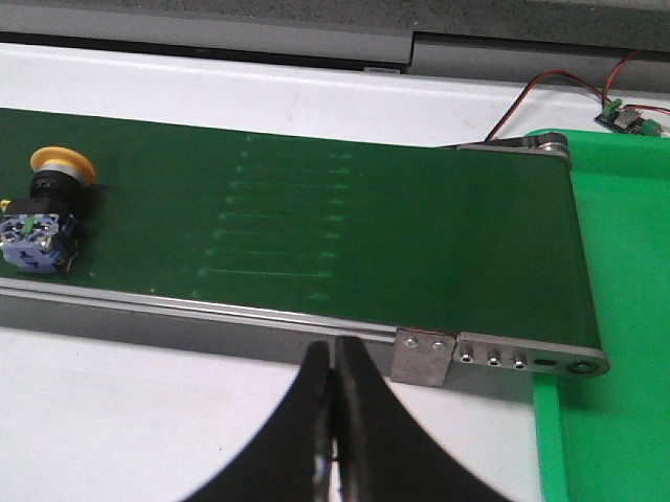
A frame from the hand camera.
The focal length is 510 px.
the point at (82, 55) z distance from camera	0.565 m
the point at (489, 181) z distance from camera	0.351 m
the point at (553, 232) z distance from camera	0.324 m
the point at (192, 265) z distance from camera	0.314 m
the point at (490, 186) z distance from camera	0.348 m
